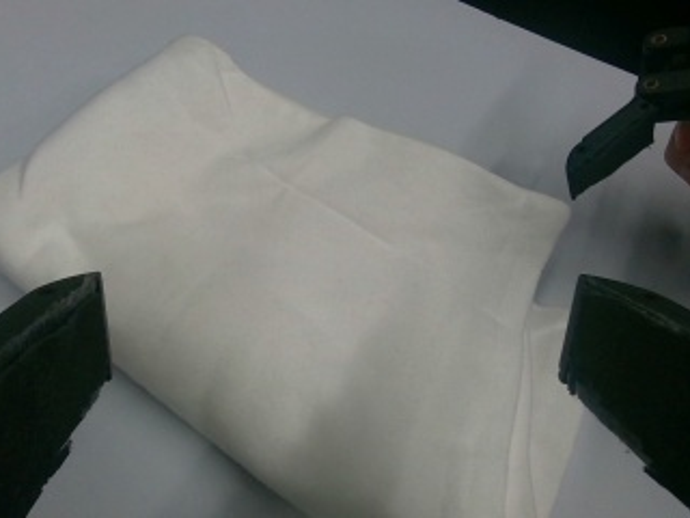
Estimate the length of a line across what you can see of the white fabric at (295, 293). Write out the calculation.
Real size ≈ 21.2 cm
Edges: (15, 166), (576, 422)
Size in pixels = √((576 − 15)² + (422 − 166)²) = 617 px
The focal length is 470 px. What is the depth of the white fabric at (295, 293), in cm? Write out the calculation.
Distance from the camera = focal length × real size / size in pixels = 470 × 21.2 / 617 = 16.1 cm
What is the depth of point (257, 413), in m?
0.130
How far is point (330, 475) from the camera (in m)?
0.123
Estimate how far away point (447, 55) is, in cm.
33.3
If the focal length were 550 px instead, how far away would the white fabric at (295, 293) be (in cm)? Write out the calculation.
Distance from the camera = focal length × real size / size in pixels = 550 × 21.2 / 617 = 18.9 cm
